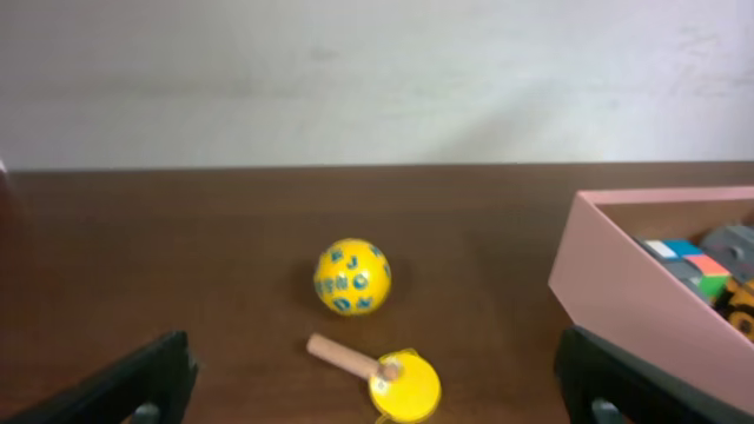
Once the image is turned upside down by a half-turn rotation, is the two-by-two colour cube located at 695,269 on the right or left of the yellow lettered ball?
left
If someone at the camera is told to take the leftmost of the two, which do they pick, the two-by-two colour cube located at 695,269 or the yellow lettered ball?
the yellow lettered ball
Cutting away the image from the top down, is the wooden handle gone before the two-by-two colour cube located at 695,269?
no
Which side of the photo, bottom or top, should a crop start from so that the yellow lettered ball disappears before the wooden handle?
top
